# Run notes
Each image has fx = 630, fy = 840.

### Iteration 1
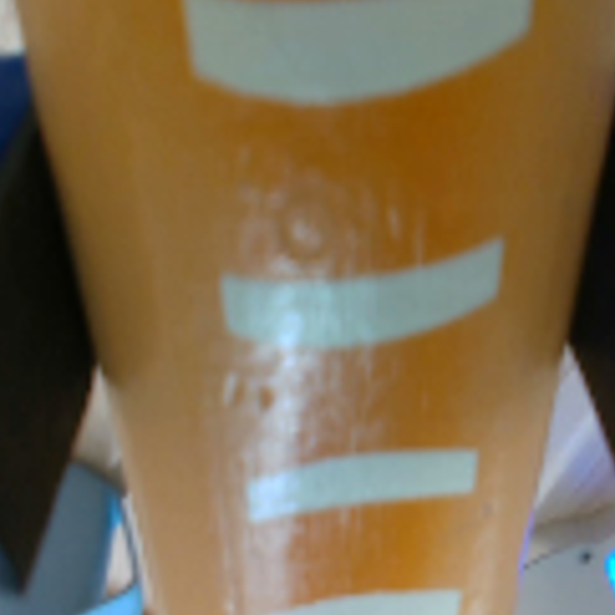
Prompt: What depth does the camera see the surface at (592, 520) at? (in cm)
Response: 51.3


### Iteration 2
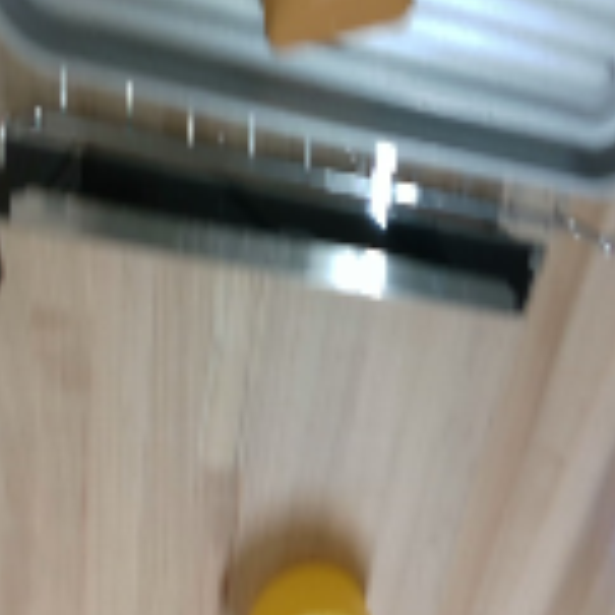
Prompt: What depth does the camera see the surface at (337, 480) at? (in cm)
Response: 42.6


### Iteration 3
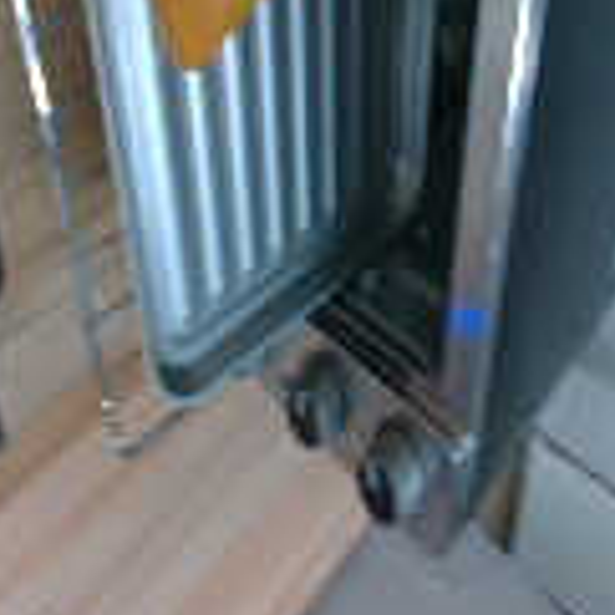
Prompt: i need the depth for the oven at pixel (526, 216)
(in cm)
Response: 29.6


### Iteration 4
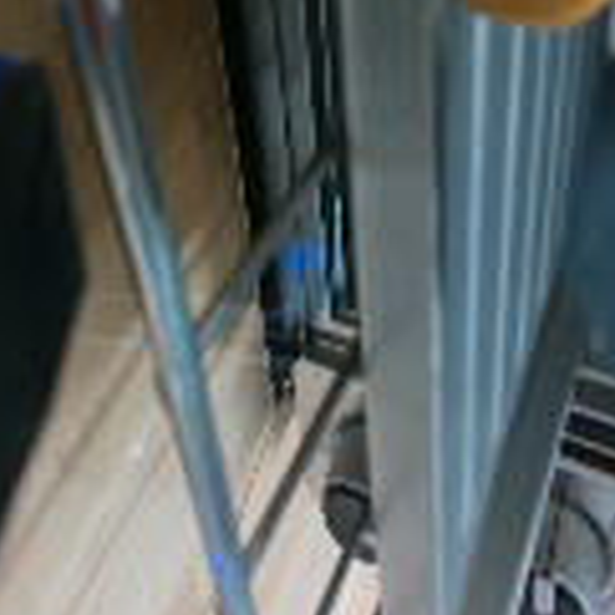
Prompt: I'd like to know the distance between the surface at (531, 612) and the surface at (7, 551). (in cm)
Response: 16.2

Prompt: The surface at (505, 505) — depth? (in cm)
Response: 17.5

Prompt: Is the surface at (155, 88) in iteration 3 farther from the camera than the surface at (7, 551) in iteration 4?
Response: yes

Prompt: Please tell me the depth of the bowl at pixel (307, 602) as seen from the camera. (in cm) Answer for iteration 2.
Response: 43.1

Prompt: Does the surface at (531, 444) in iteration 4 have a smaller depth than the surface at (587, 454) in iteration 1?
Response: yes

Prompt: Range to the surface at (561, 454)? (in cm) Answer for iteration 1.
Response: 47.4

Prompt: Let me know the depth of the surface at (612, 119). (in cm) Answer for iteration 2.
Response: 33.0

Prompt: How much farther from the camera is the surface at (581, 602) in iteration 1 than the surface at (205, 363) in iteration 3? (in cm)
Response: 17.2

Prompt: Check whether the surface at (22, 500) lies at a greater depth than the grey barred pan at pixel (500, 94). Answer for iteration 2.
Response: yes

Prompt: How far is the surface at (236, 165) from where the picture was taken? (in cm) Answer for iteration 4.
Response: 22.6

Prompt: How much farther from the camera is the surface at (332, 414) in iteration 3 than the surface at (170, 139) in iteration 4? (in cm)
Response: 19.0

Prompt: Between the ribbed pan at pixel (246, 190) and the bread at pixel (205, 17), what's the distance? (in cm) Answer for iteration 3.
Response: 8.6

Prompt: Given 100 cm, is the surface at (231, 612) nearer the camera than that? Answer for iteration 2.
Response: yes

